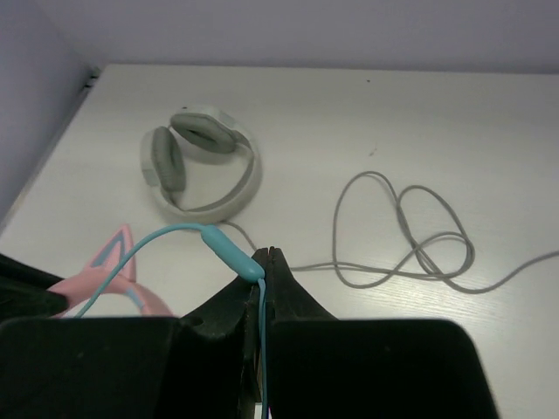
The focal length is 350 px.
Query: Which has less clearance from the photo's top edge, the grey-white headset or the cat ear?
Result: the grey-white headset
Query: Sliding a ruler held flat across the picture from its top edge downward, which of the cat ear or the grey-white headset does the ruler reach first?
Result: the grey-white headset
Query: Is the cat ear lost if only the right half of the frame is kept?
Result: yes
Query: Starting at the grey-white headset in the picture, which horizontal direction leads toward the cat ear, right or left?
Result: left
